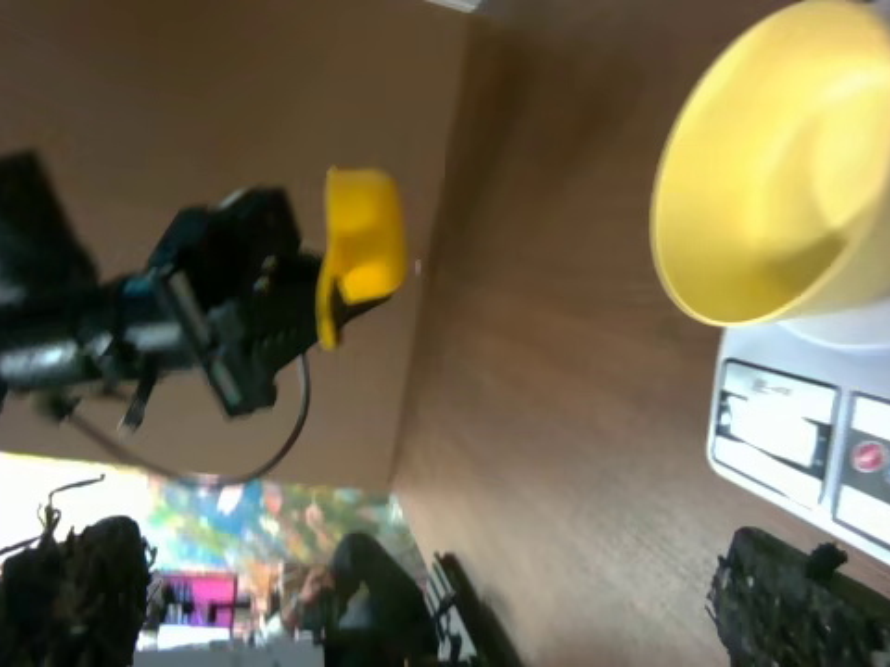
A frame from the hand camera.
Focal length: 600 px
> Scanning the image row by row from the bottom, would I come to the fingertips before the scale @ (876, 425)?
yes
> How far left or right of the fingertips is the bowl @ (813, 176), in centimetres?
15.8 centimetres right
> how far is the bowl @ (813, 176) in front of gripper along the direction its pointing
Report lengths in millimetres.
189 millimetres
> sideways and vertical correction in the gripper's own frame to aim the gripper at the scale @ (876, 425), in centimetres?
17.0 centimetres right, then 5.9 centimetres down
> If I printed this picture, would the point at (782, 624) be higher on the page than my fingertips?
no
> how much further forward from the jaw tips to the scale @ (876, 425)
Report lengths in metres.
0.127 metres
